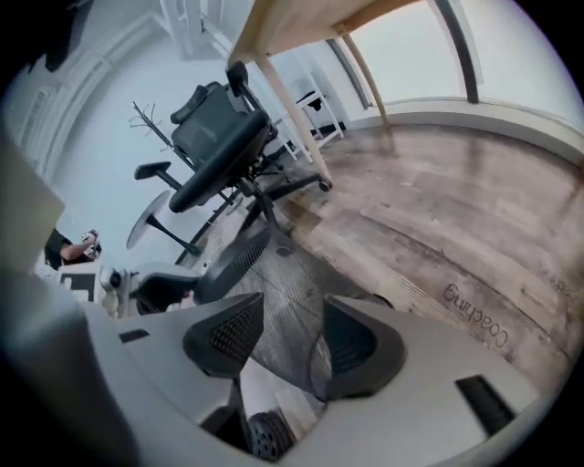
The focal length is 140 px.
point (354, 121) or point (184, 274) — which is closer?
point (184, 274)

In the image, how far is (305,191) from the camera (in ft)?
2.779

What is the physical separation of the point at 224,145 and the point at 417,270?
25.53 inches

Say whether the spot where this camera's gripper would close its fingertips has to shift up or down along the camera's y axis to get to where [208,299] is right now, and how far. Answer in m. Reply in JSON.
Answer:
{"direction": "down", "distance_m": 0.035}

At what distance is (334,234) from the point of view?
506 millimetres

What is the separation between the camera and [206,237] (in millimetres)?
1660

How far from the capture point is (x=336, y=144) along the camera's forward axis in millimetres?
1047

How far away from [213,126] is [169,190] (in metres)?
1.366

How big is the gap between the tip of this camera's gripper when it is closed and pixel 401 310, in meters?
0.323

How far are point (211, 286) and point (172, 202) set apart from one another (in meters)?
0.473

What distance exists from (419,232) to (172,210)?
82.8 centimetres

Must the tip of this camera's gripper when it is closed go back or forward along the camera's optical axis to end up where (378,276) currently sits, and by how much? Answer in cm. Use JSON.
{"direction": "forward", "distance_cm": 21.9}

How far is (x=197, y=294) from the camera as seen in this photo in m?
0.144

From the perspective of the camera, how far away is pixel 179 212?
433 mm

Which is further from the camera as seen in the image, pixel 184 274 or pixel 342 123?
pixel 342 123

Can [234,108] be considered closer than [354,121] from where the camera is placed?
Yes

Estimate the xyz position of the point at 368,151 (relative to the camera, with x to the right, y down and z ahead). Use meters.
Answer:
(0.451, -0.458, 0.704)

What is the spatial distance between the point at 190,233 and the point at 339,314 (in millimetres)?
2382

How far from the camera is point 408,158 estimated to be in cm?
48.5

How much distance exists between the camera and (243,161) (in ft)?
1.537

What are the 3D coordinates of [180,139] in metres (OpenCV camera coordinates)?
(-0.826, -0.654, 0.733)

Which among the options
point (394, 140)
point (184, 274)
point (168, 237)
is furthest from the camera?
point (168, 237)

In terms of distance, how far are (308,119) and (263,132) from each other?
1.186m

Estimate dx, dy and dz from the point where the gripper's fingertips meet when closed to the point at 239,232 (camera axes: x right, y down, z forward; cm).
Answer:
(-29.9, -3.0, 65.4)

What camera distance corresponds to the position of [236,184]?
61.7cm

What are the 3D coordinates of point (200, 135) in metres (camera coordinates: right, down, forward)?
(-0.627, -0.629, 0.723)

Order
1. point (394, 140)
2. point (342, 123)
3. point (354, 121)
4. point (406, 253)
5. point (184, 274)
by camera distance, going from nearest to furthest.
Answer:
point (184, 274)
point (406, 253)
point (394, 140)
point (354, 121)
point (342, 123)
